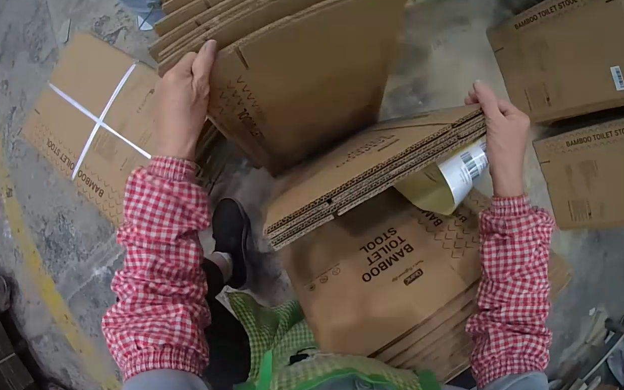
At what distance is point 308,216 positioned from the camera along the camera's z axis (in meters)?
0.324

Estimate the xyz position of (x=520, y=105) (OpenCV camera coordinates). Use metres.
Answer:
(0.646, -0.296, 0.772)

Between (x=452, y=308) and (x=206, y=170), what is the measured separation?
0.640m

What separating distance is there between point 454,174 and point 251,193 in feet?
1.841

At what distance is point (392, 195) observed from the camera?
60.8 cm

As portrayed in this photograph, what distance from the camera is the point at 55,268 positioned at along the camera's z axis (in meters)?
0.798

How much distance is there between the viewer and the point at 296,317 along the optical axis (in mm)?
577

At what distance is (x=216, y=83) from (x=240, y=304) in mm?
381

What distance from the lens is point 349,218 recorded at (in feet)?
2.023

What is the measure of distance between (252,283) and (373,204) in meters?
0.397

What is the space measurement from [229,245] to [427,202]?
47.3cm

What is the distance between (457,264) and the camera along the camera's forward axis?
1.434 feet

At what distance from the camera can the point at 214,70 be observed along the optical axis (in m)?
0.337

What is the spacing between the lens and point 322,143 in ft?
2.411

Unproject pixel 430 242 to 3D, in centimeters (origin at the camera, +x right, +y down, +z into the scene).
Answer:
(20.1, 7.7, 49.1)

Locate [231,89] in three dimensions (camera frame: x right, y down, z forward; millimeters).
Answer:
(-107, -144, 392)

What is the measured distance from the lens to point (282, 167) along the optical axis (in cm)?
77.4
